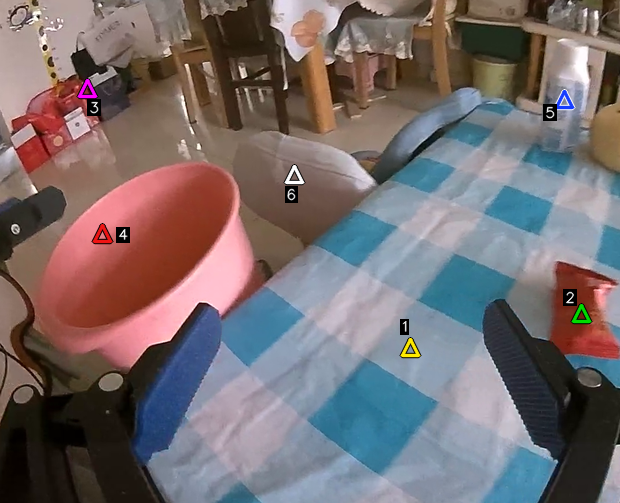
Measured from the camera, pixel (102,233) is 13.7 in away.
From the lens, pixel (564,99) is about 11.3 in away.
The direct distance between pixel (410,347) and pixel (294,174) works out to 10.3 in.
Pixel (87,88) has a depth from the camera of 88.9 in.
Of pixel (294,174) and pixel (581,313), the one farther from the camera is pixel (294,174).
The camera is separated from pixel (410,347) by 8.6 in.
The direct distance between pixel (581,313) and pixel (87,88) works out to 124.9 in.
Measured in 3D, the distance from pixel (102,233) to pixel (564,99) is 20.8 in.
